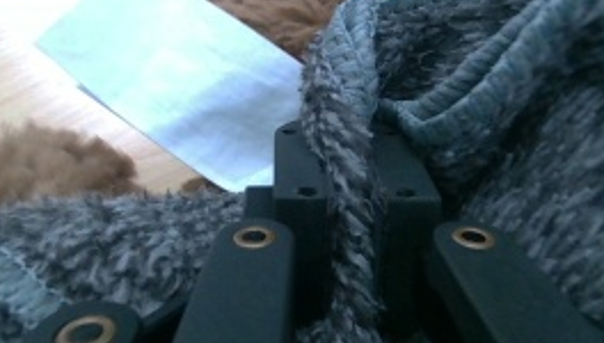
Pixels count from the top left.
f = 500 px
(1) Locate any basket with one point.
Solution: This photo doesn't show any basket.
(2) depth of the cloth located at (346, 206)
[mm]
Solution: Around 92mm.
